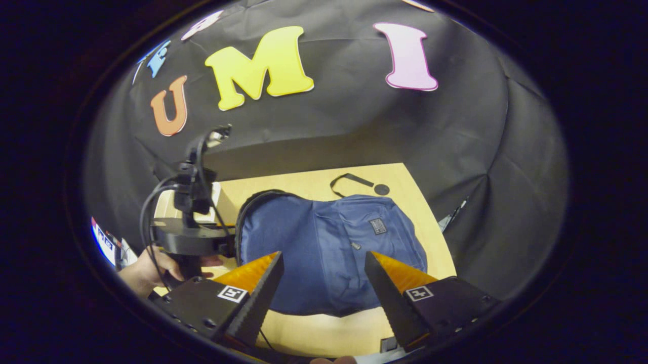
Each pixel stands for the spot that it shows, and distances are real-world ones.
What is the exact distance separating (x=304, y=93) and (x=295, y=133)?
17.4cm

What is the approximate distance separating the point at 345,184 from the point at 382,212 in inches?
8.49

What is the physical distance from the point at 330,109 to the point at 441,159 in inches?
21.30

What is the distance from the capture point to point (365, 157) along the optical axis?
2.192ft

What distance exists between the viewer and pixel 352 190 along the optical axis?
0.619 meters

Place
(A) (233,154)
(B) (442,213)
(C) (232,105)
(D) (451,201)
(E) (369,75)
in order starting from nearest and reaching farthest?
1. (E) (369,75)
2. (C) (232,105)
3. (A) (233,154)
4. (D) (451,201)
5. (B) (442,213)

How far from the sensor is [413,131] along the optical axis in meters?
0.527

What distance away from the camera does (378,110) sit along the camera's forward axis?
47.7cm

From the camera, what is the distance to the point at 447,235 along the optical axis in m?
0.929

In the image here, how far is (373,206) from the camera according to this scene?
0.498 m

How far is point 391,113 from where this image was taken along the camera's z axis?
480mm

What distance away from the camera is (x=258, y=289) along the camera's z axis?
0.265ft

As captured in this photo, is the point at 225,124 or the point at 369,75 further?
the point at 225,124

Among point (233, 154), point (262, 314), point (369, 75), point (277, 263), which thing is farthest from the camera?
point (233, 154)

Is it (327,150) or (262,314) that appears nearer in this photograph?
(262,314)

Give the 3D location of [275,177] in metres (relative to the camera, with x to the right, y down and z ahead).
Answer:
(-0.211, -0.108, 0.740)

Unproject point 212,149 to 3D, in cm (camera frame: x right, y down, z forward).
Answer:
(-49.0, -24.6, 60.9)

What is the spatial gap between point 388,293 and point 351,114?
0.575 metres

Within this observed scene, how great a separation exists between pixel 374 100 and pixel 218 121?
23.42 inches

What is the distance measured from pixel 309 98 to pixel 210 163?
575mm

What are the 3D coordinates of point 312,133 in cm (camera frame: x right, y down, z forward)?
(-3.3, -26.5, 56.6)

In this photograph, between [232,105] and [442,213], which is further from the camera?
[442,213]

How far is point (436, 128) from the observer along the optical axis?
0.491 metres
